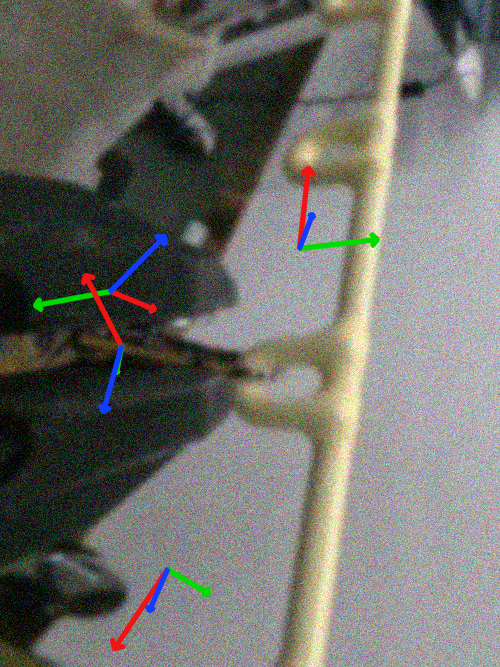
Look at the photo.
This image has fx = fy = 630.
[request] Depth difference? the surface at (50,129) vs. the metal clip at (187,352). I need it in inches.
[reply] 3.2 inches
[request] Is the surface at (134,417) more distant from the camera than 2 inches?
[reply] yes
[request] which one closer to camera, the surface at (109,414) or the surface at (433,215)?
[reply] the surface at (109,414)
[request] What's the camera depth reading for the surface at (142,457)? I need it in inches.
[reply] 3.0 inches
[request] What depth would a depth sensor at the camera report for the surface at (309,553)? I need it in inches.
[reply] 3.3 inches
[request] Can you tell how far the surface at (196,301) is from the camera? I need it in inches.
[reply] 3.2 inches
